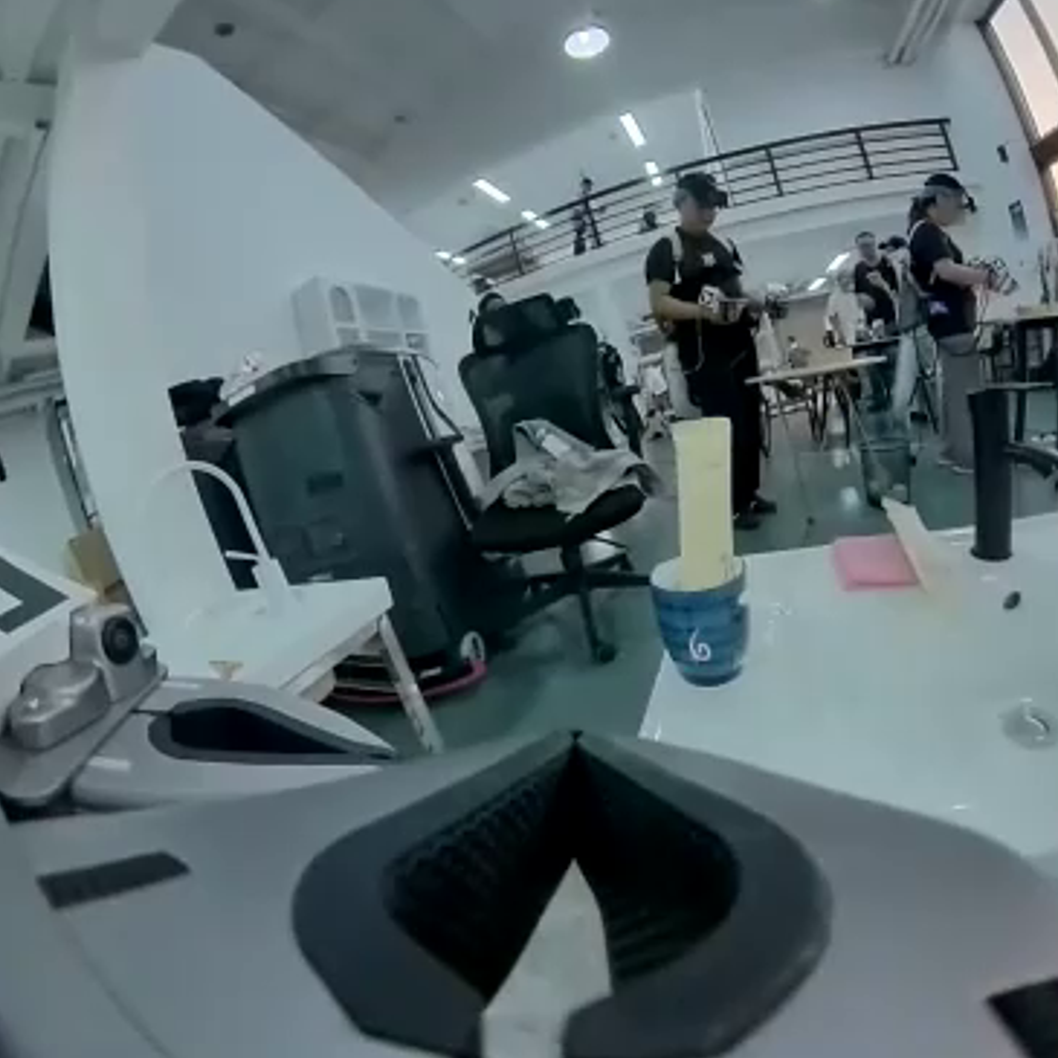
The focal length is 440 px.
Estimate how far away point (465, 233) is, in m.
5.080
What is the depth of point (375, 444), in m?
1.109
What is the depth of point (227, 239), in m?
1.755
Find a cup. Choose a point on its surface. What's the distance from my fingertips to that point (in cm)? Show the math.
Where the fingertips would meet: pixel (560, 730), depth ≈ 10.7 cm
Cup: pixel (702, 627), depth ≈ 30.4 cm
Forward = object depth − fingertip depth = 30.4 − 10.7 = 19.7 cm
Right of the fingertips ≈ 9.0 cm
Down from the fingertips ≈ 2.1 cm
Total distance = √(forward² + right² + down²) = √(19.7² + 9.0² + 2.1²) = 21.8 cm
